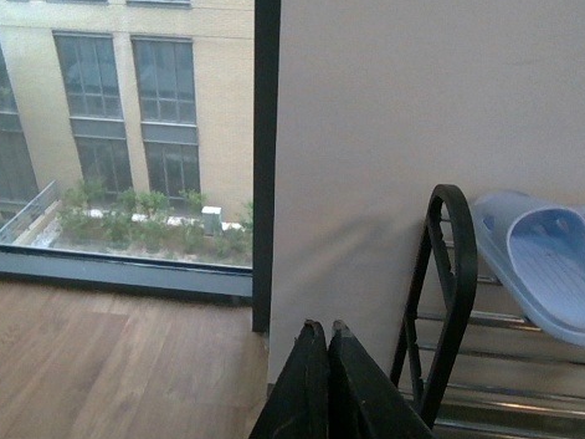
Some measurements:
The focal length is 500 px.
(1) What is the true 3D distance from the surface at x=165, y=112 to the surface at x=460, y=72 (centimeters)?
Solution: 61.9cm
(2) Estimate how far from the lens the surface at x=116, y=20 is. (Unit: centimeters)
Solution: 87.4cm
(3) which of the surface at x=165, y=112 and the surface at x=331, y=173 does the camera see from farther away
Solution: The surface at x=165, y=112
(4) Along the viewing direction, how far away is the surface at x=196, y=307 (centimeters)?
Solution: 110.0cm
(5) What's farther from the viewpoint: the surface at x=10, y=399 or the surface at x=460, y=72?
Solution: The surface at x=10, y=399
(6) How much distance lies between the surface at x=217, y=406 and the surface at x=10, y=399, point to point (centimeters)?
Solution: 37.8cm
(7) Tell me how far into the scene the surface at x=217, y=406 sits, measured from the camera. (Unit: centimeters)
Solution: 87.2cm
